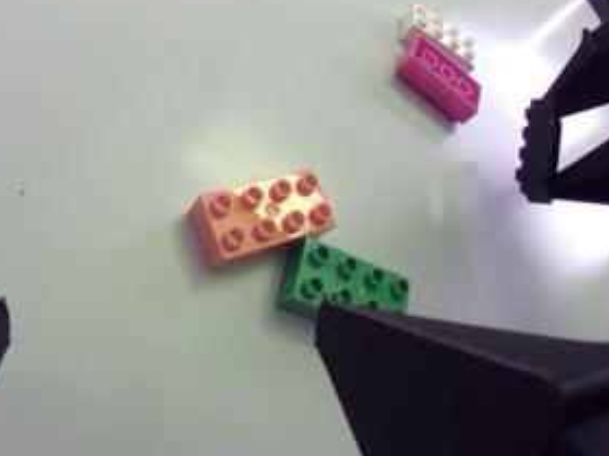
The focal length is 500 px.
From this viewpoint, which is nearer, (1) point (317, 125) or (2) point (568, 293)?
(1) point (317, 125)

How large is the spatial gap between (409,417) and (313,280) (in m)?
0.150

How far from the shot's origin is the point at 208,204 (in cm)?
21.3

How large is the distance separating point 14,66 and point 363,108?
0.686 feet

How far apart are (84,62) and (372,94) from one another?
0.183 meters

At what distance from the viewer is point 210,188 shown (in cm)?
23.9

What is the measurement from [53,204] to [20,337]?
0.062m

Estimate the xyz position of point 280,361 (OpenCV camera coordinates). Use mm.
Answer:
(-9, 61, 226)

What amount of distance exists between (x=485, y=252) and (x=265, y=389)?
180 mm

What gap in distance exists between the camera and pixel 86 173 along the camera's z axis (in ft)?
0.692

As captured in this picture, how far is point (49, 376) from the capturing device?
17.5 cm

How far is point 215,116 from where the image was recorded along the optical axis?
25.5 cm

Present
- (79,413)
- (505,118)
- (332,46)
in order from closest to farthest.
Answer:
(79,413), (332,46), (505,118)

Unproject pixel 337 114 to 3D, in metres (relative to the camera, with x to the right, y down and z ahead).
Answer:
(0.021, -0.067, 0.297)

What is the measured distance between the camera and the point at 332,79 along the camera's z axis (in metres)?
0.307

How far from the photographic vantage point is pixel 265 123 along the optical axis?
0.881 ft

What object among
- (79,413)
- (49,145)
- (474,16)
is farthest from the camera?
(474,16)

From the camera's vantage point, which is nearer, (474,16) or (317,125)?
(317,125)

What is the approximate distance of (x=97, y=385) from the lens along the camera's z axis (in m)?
0.184

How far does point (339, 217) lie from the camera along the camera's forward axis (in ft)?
0.884

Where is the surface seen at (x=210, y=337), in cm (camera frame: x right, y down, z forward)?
(-4.0, 4.9, 21.4)

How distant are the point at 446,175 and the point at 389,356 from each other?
0.260 m

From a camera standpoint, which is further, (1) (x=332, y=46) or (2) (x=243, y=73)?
(1) (x=332, y=46)
